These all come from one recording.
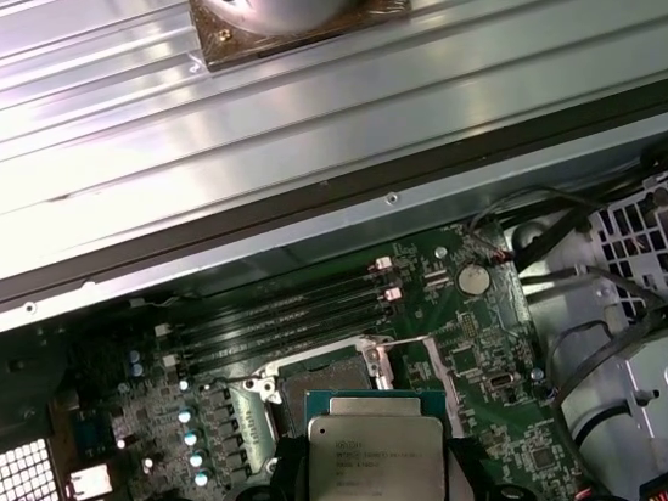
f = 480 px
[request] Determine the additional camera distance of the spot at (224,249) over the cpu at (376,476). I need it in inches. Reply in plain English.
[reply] Taking the cpu at (376,476) as the reference, the spot at (224,249) is farther away by 1.3 inches.
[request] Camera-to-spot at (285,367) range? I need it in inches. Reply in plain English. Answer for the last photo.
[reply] The spot at (285,367) sits 12.3 inches from the camera.
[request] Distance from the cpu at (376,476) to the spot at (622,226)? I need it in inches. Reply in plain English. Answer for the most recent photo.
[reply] Taking depth into account, the spot at (622,226) and the cpu at (376,476) are 9.3 inches apart.
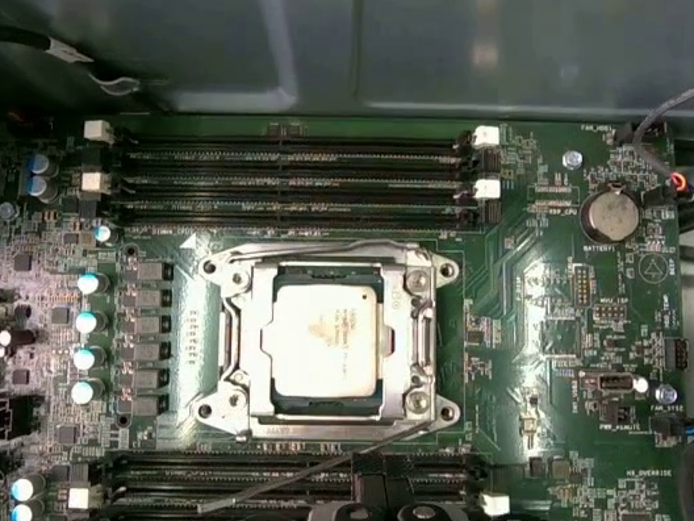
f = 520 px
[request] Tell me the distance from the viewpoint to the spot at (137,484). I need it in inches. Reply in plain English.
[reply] The spot at (137,484) is at a depth of 7.6 inches.
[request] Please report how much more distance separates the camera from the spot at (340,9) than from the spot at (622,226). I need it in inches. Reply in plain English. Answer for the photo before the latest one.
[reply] The distance from the camera to the spot at (340,9) exceeds that to the spot at (622,226) by 2.5 inches.
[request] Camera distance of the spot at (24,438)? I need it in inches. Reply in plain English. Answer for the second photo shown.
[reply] Looking through the camera, the spot at (24,438) is about 7.8 inches away.
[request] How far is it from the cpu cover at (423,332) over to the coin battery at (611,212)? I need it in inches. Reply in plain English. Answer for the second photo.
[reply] Between the cpu cover at (423,332) and the coin battery at (611,212), the distance is 3.5 inches.
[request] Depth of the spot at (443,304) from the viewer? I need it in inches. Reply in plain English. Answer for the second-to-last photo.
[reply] Along the camera's viewing axis, the spot at (443,304) is 12.4 inches out.
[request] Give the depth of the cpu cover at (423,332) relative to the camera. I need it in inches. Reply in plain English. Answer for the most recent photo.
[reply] Relative to the camera, the cpu cover at (423,332) sits at a depth of 7.8 inches.
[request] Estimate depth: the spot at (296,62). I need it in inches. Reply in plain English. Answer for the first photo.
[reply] Relative to the camera, the spot at (296,62) sits at a depth of 14.5 inches.
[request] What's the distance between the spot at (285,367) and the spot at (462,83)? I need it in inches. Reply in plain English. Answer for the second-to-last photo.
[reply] Measured in 3D, the distance from the spot at (285,367) to the spot at (462,83) is 9.5 inches.
